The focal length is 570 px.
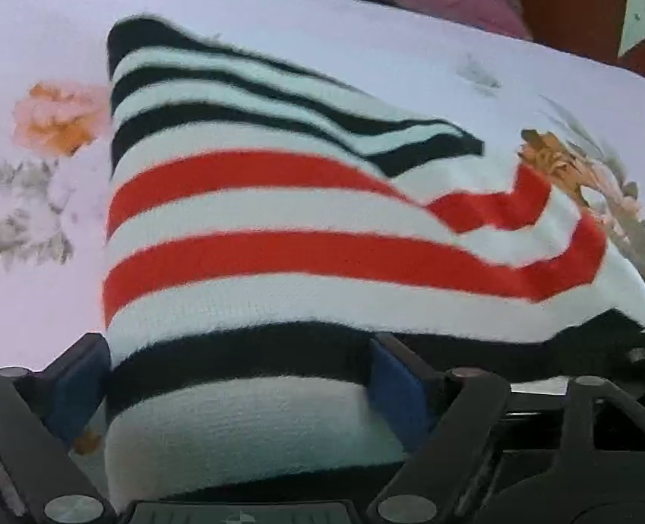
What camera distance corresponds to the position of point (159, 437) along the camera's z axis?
130 millimetres

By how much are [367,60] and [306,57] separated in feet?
0.18

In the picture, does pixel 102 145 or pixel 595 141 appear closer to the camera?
pixel 102 145

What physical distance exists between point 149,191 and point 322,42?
0.875 ft

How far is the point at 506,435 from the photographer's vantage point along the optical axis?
0.09 m

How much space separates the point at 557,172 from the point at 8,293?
1.247ft

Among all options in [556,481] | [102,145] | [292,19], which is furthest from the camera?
[292,19]

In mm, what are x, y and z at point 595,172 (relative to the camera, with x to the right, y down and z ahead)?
(233, -70, 437)

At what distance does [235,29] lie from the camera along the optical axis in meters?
0.37

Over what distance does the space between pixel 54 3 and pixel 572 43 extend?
1207mm

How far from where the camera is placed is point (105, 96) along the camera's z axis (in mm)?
272

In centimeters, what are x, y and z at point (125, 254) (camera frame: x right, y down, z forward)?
(-6.3, -0.2, 17.5)

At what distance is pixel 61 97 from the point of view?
0.26 m

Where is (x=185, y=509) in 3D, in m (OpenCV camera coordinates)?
(-0.015, 0.030, 0.062)

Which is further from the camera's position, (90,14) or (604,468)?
(90,14)

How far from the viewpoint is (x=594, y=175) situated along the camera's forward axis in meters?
0.43

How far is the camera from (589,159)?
1.470 feet

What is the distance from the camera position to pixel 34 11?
304mm

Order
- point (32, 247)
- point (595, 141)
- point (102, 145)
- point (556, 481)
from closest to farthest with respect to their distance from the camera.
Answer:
1. point (556, 481)
2. point (32, 247)
3. point (102, 145)
4. point (595, 141)

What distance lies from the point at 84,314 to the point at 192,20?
0.26 m

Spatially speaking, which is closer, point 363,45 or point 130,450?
point 130,450

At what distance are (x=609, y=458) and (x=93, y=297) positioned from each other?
174 mm

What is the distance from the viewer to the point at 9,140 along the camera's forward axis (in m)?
0.23
